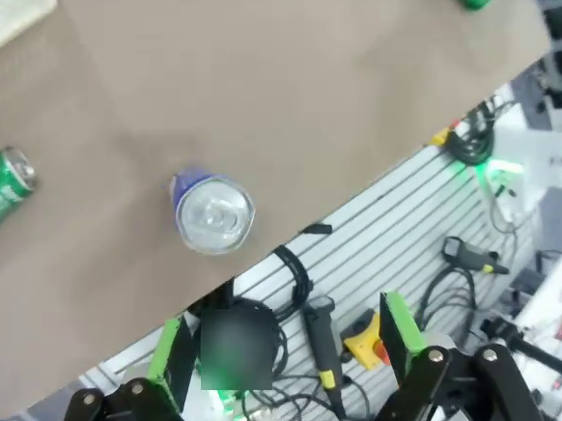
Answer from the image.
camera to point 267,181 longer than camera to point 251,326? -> no
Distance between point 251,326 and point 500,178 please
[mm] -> 584
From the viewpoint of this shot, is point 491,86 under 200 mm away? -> no
